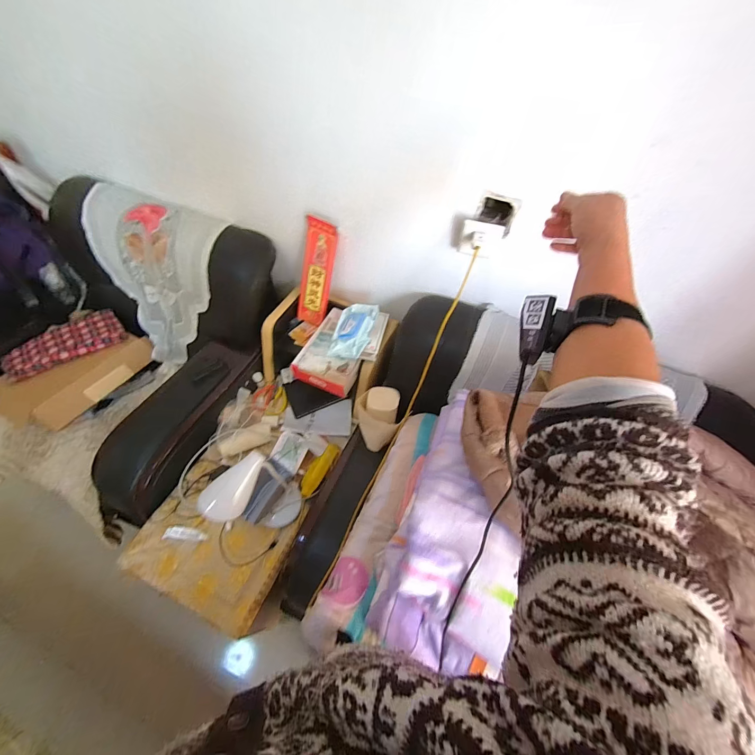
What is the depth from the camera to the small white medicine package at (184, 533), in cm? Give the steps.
Edge pixels: (164, 532), (206, 536)
Physical span parallel to the image plane ≈ 11.3 cm
Span in pixels = sqrt((206 - 164)^2 + (536 - 532)^2) = 42 px
Focal length ≈ 320 px
Depth = focal length * physical span / span in pixels = 320 * 11.3 / 42 = 86.1 cm
